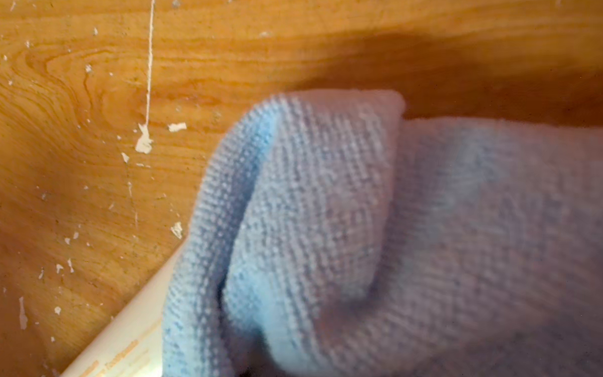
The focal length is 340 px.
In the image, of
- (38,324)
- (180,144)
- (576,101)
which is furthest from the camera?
(38,324)

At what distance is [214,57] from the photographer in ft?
0.457

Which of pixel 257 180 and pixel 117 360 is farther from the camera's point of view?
pixel 117 360

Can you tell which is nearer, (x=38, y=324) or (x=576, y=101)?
(x=576, y=101)

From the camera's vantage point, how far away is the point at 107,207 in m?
0.156

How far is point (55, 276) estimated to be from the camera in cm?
16.8

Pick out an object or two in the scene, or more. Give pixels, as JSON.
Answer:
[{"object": "blue microfibre cloth", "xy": [432, 269]}]

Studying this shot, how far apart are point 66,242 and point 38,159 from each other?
0.178 feet

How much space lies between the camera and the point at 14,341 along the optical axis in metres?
0.179

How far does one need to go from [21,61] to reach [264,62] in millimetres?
175

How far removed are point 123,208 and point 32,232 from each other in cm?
8.1

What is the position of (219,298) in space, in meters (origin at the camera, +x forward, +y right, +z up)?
(0.075, -0.019, -0.024)

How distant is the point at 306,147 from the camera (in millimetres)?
76

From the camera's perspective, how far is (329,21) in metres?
0.125

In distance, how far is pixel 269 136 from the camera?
3.13 inches

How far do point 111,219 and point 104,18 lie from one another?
9.9cm

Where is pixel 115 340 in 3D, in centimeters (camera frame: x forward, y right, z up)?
(11.6, -7.1, -5.5)

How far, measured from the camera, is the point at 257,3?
0.134 metres
